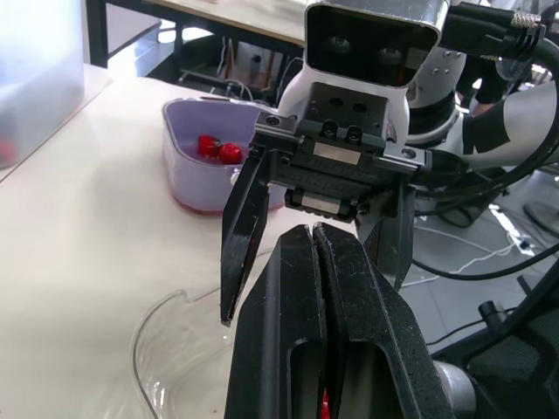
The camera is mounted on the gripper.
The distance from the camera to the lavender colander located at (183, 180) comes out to 34.4 centimeters.
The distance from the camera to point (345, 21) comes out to 10.9 centimeters.
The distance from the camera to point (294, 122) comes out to 14.2 centimeters.
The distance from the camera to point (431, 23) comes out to 10.3 centimeters.
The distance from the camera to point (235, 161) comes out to 43.0 centimeters.
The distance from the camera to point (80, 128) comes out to 44.8 centimeters.
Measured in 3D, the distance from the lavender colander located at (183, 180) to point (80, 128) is 21.0 centimeters.
